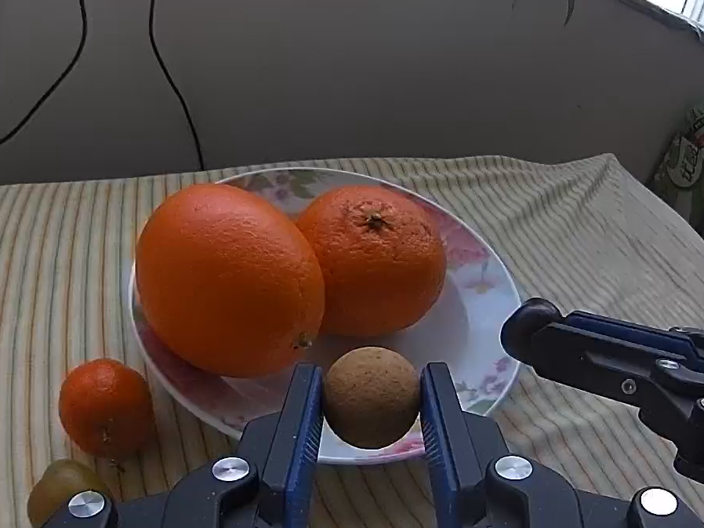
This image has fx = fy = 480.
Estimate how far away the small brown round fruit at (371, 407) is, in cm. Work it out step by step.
Actual span ≈ 2.5 cm
Edges: (371, 347), (371, 448)
Span in the image = 448 − 347 = 101 px
Depth = focal length × actual span / span in the image = 480 × 2.5 / 101 = 11.9 cm
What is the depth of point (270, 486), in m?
0.074
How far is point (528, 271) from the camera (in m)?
0.299
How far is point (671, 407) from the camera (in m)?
0.103
